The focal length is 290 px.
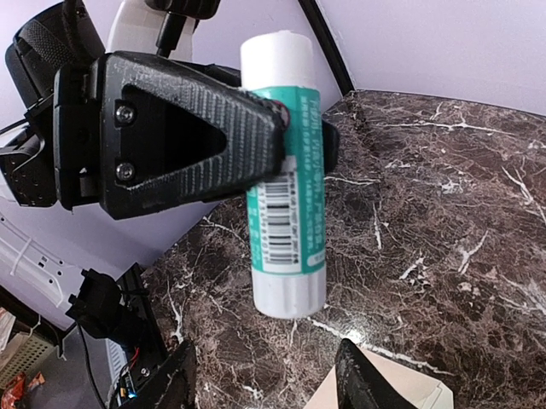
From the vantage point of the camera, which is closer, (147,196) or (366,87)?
(147,196)

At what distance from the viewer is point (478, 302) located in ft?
0.788

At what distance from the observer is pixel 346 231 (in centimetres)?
40.5

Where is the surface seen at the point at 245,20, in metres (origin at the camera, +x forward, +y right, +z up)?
(0.573, -0.045, 0.421)

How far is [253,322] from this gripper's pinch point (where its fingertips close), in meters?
0.295

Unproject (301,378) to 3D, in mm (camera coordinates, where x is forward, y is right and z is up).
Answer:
(282, 40, -191)

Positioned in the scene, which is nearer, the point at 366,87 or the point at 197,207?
the point at 197,207

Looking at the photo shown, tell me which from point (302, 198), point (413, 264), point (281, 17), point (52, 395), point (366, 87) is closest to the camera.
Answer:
point (302, 198)

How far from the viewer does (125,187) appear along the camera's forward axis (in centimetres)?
9.8

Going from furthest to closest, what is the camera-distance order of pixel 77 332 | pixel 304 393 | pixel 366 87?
pixel 366 87 > pixel 77 332 > pixel 304 393

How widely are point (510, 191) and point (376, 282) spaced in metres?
0.228

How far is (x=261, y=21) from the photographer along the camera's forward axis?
59.3cm

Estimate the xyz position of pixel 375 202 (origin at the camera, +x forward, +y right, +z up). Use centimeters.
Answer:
(41.5, 16.5, 0.4)

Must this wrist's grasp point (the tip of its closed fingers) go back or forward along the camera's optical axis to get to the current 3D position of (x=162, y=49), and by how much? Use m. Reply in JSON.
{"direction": "forward", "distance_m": 0.030}

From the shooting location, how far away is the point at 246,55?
0.076 m

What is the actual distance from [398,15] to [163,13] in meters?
0.573

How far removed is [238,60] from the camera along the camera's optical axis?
23.42 inches

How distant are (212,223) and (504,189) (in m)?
0.522

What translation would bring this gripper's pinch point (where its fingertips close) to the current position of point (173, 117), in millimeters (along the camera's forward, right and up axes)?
(11, -35, 85)

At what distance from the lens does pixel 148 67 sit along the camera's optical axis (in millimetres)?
84

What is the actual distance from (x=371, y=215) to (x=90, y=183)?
37.0 centimetres

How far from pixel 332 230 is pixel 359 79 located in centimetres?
50.5

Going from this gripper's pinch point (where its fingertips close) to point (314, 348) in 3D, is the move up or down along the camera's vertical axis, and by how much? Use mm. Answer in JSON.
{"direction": "down", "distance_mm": 112}

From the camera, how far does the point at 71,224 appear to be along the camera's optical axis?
1.699 ft

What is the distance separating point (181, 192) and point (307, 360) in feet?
0.929

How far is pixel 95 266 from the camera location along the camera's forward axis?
571 mm
